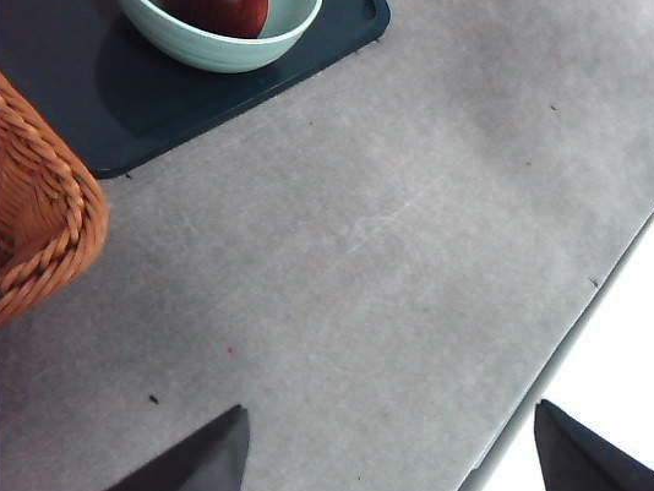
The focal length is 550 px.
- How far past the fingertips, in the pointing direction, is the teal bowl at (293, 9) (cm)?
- About 28.2 centimeters
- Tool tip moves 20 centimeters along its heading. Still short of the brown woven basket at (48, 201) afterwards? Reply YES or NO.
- NO
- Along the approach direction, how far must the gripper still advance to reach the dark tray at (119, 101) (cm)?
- About 22.3 centimeters
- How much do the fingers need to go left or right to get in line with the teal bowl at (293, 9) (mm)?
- 64 millimeters to the left
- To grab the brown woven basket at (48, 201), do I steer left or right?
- Left
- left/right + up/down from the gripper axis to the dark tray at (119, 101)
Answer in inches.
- 6.1 inches to the left, then 2.3 inches up
